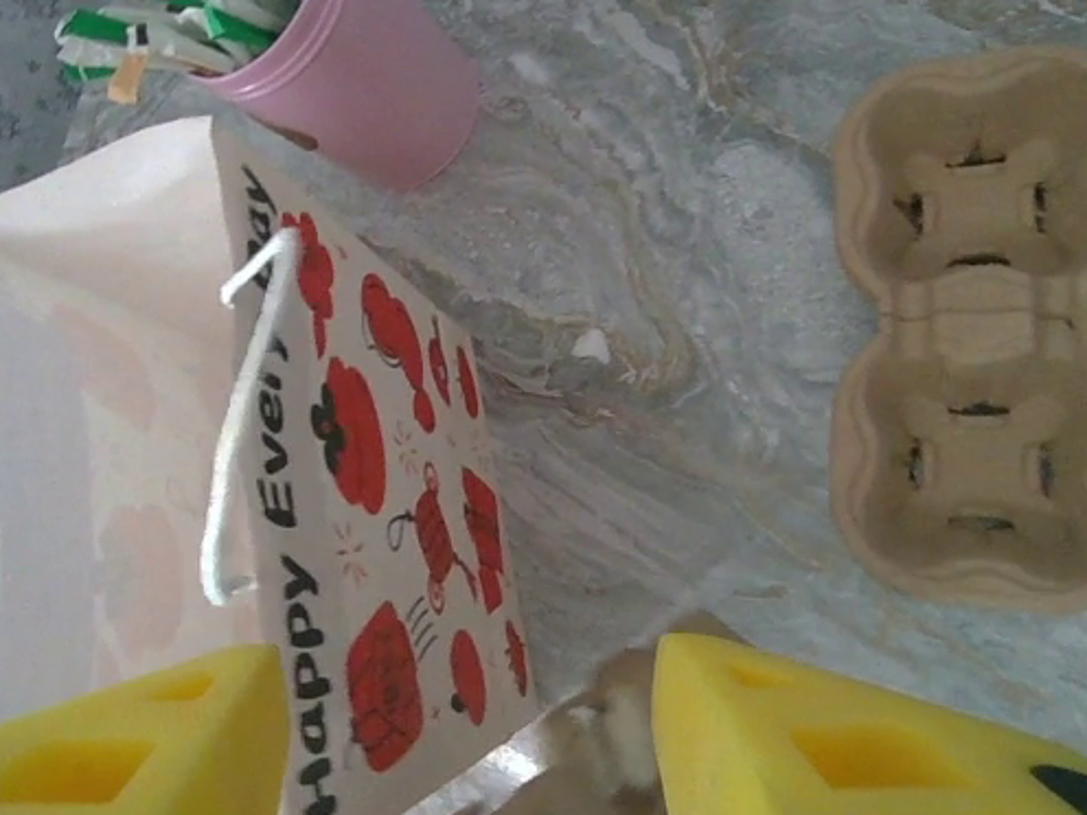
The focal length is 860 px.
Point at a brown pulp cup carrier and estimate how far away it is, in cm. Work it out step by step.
Pixel: (996, 426)
Endpoints: (994, 53), (994, 603)
Apparent size = 603 - 53 = 550 px
True size ≈ 21.1 cm
Distance = focal length * true size / apparent size = 860 * 21.1 / 550 = 33.0 cm
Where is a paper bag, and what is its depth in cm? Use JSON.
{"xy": [104, 345], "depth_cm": 28.1}
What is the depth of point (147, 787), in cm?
6.3
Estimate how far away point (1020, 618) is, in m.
0.35
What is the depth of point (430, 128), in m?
0.50
